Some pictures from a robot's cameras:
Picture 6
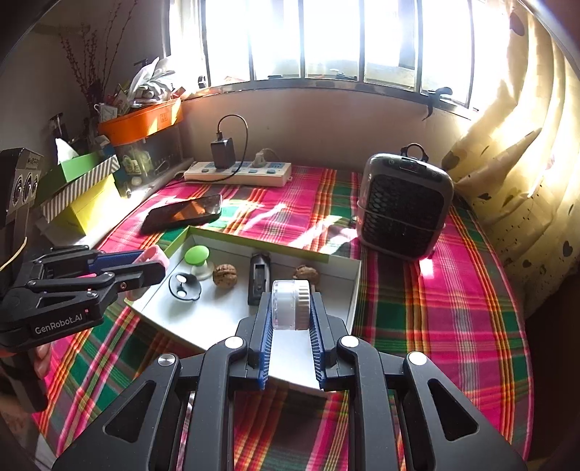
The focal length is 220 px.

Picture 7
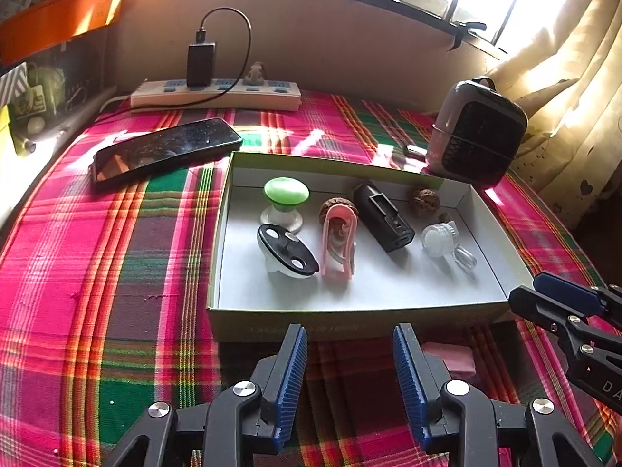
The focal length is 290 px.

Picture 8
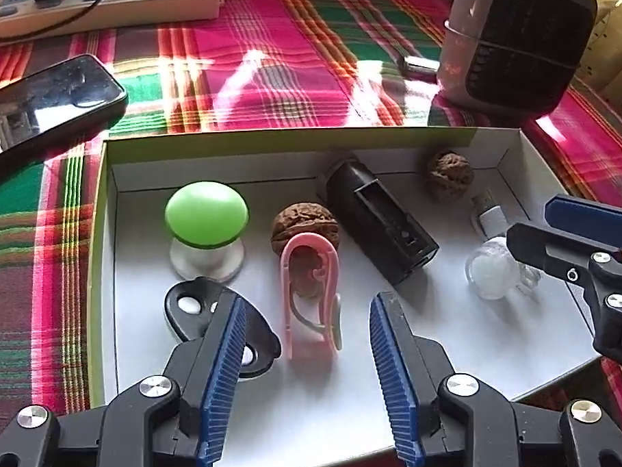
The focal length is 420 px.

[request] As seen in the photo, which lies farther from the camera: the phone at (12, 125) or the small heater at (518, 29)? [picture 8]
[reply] The small heater.
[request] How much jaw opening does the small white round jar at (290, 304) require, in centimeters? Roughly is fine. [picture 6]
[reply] I'd estimate 2 centimetres.
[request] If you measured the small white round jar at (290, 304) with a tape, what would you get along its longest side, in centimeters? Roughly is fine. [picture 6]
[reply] Approximately 3 centimetres.
